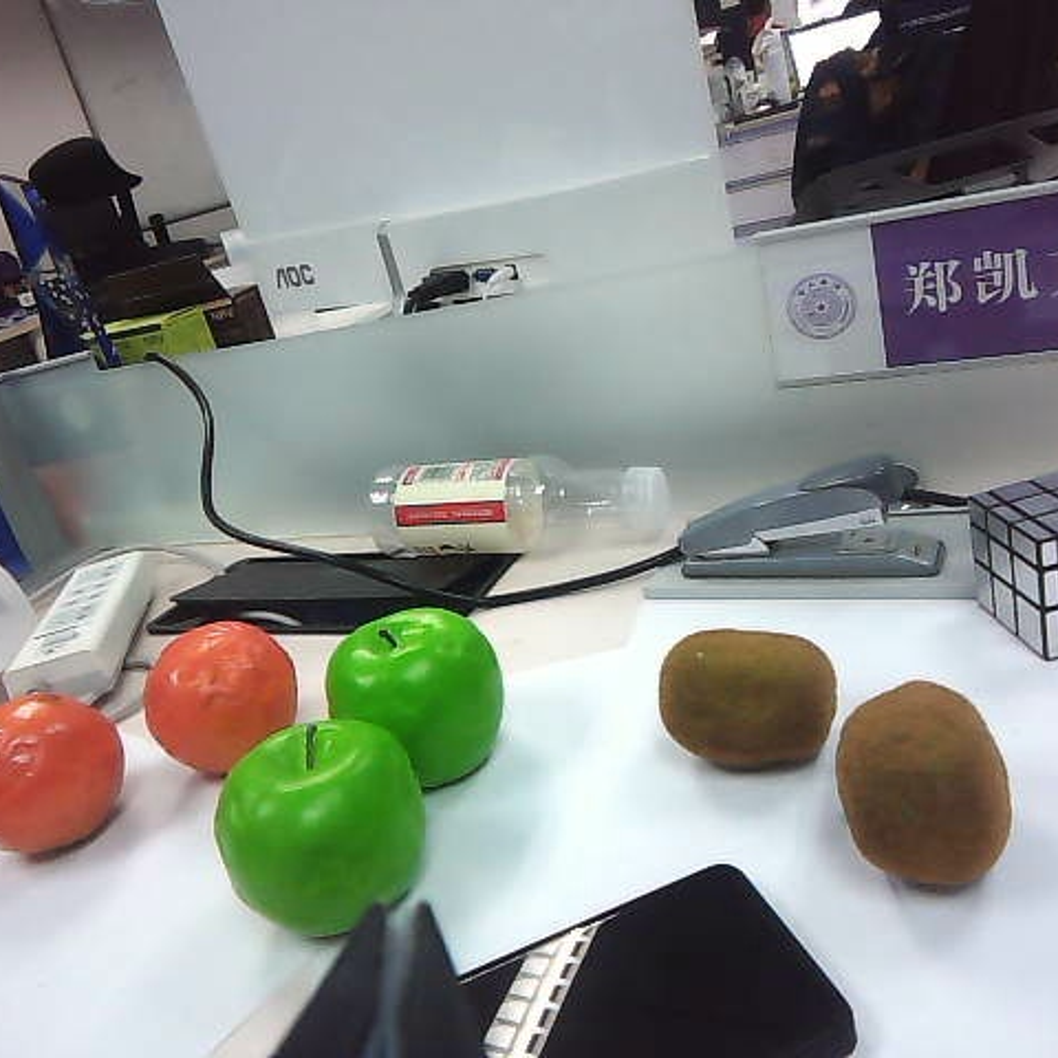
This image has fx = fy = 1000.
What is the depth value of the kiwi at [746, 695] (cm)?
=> 39.1 cm
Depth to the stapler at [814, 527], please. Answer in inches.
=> 20.8 in
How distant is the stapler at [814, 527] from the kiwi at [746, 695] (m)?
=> 0.169 m
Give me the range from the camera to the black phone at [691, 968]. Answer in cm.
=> 31.8 cm
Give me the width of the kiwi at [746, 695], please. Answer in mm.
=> 67 mm
